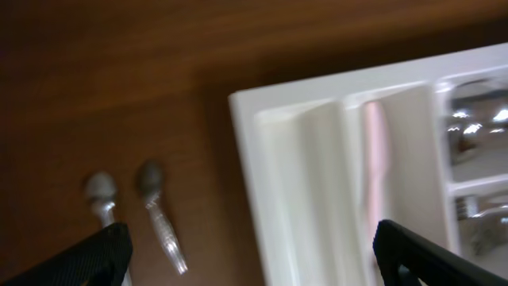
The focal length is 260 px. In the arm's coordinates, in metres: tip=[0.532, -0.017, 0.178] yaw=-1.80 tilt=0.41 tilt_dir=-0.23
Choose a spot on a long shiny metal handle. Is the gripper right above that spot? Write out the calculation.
Long shiny metal handle: pixel (163, 227)
Going straight down, the gripper lands at: (253, 174)
Offset right in the picture ≈ -0.099 m
Offset up in the picture ≈ -0.068 m
Picture right, in the arm's axes = (cos(yaw), sin(yaw)) = (cos(-1.80), sin(-1.80)) = (-0.227, -0.974)
Picture up, in the arm's axes = (-sin(yaw), cos(yaw)) = (0.974, -0.227)
Move = offset right · picture right + offset up · picture up = -0.099 · (-0.227, -0.974) + (-0.068) · (0.974, -0.227) = (-0.044, 0.112) m
New position = tip + move = (0.532, -0.017) + (-0.044, 0.112) = (0.488, 0.095) m
Length of the move = √((-0.044)² + 0.112²) = 0.120 m
Lined up (within 0.02 m)? 0.120 ≥ 0.02, so no
